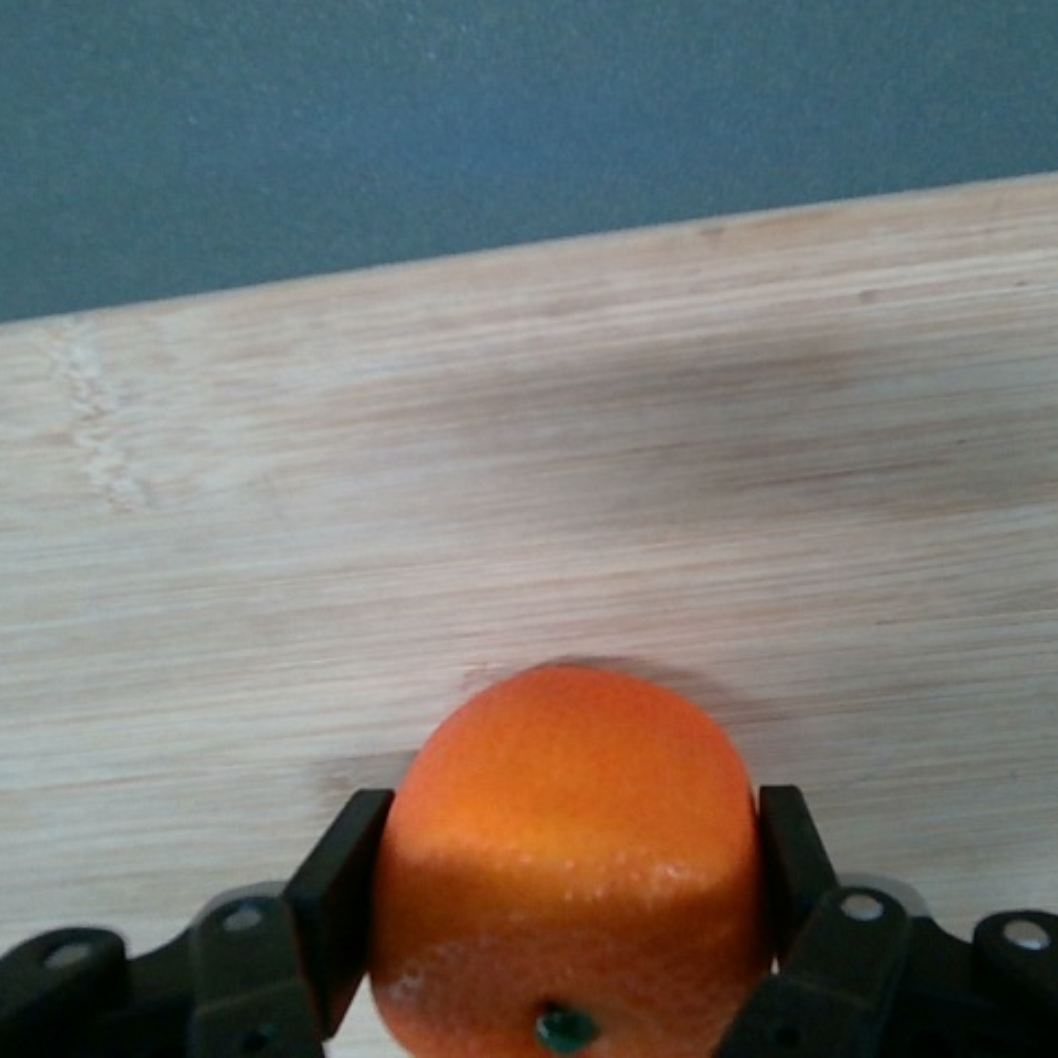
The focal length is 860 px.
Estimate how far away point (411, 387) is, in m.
0.146
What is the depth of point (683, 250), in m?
0.137
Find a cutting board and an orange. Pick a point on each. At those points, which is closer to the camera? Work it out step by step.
Cutting board: at (944, 482), depth ≈ 14.7 cm
Orange: at (570, 893), depth ≈ 11.8 cm
Comparison: 11.8 < 14.7
Closer to the camera: orange
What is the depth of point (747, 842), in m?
0.132
